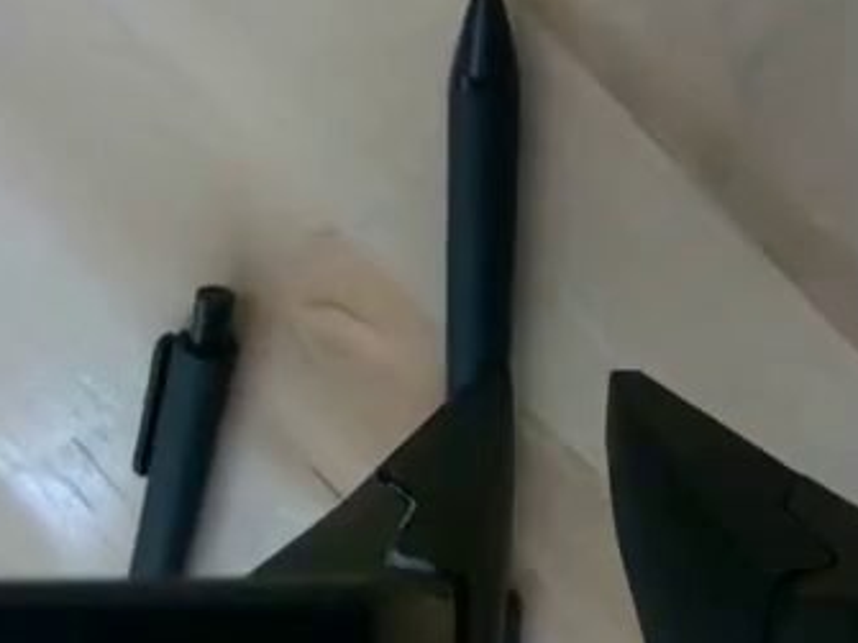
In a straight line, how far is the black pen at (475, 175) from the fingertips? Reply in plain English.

The gap is 0.037 metres.

